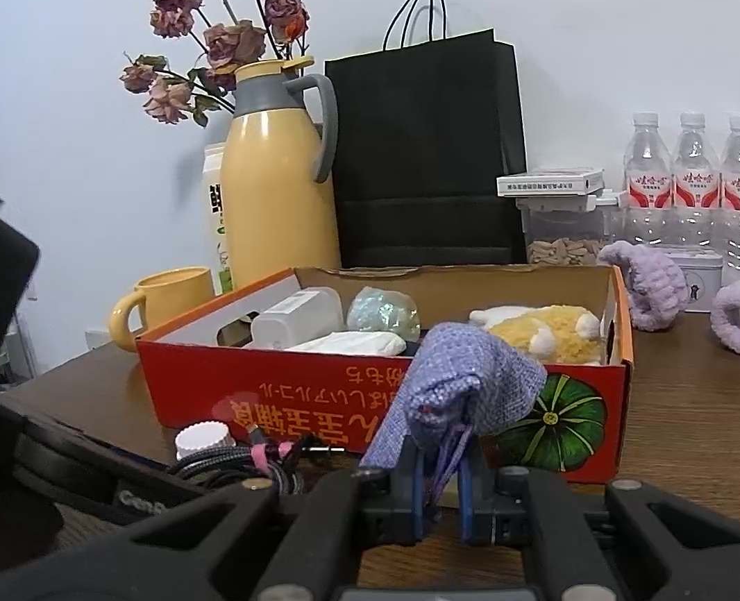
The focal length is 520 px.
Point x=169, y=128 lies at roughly 980 millimetres from the camera.
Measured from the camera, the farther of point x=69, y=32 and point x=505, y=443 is point x=69, y=32.
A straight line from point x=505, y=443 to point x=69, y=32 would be 1455 millimetres long.
